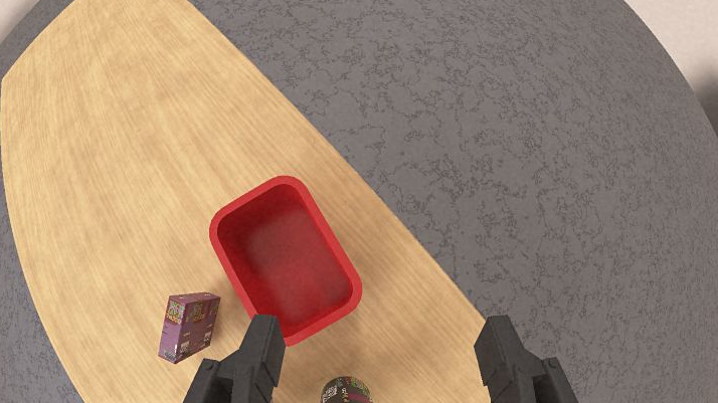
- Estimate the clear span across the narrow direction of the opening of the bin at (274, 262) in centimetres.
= 8.3
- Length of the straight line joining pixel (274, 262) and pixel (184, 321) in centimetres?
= 11.1
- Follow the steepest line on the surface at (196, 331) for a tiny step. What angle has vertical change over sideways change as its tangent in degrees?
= 90
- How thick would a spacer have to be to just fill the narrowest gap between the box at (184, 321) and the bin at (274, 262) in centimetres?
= 3.9
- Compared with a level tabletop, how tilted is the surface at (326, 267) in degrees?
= 0
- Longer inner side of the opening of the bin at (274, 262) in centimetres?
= 11.9
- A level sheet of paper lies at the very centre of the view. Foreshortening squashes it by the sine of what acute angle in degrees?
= 75
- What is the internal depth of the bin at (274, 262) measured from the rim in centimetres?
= 5.7
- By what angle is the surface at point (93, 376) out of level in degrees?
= 0
